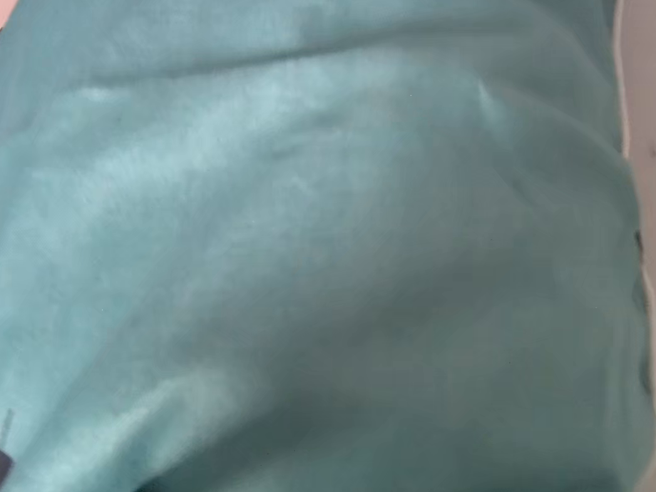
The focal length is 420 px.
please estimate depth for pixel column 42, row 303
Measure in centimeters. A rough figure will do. Roughly 10 cm.
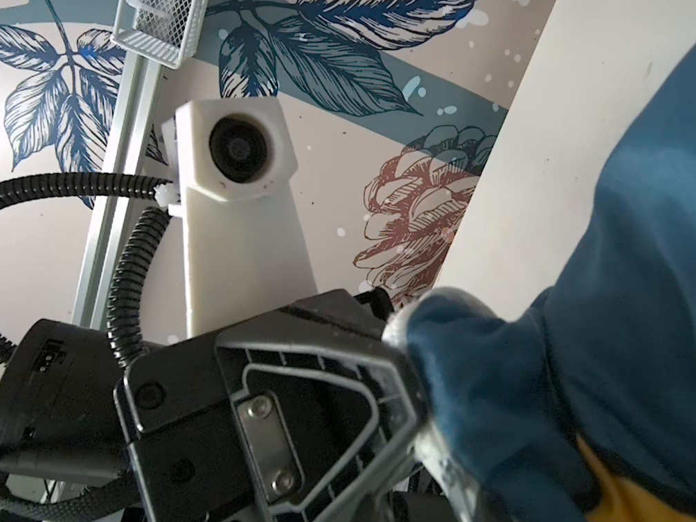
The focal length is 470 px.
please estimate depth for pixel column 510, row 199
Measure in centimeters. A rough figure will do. Roughly 46 cm.
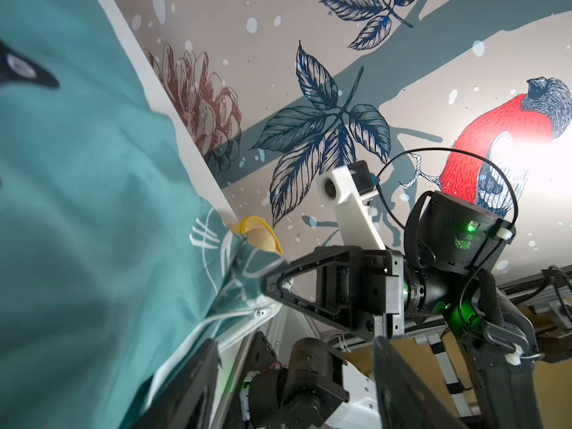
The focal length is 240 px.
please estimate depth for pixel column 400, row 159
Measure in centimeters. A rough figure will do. Roughly 50 cm.
